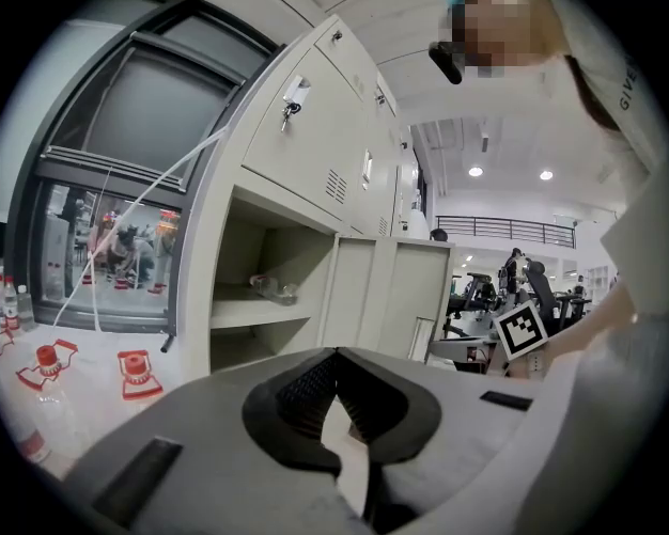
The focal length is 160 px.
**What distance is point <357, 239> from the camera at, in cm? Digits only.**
37.6

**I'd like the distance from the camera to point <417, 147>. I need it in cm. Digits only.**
386.7

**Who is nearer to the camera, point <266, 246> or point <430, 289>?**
point <430, 289>

